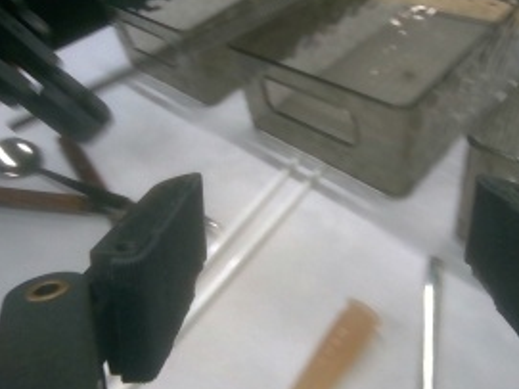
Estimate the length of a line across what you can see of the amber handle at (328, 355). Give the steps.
Real size ≈ 1.7 cm
Edges: (318, 347), (347, 369)
Apparent size = √((347 − 318)² + (369 − 347)²) = 36 px
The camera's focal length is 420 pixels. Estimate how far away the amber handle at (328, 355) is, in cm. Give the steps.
Depth = focal length × real size ÷ apparent size = 420 × 1.7 ÷ 36 = 19.8 cm
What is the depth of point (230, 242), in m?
0.272
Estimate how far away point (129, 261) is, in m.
0.064
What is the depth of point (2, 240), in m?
0.302
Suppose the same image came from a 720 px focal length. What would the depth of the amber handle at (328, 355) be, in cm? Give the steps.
Depth = focal length × real size ÷ apparent size = 720 × 1.7 ÷ 36 = 34.0 cm
